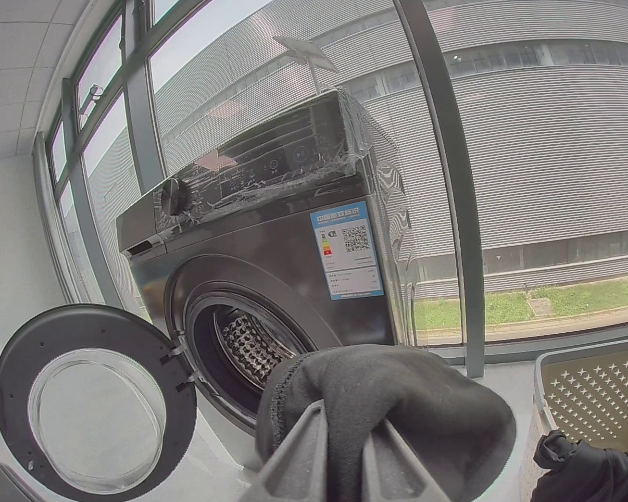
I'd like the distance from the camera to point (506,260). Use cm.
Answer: around 73.6 centimetres
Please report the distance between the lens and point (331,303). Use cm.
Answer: around 31.2 centimetres
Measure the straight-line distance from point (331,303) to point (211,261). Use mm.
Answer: around 211 millimetres
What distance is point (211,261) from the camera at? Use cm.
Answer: around 39.3 centimetres
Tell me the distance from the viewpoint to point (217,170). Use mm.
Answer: around 335 millimetres
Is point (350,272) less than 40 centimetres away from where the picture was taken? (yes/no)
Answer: yes
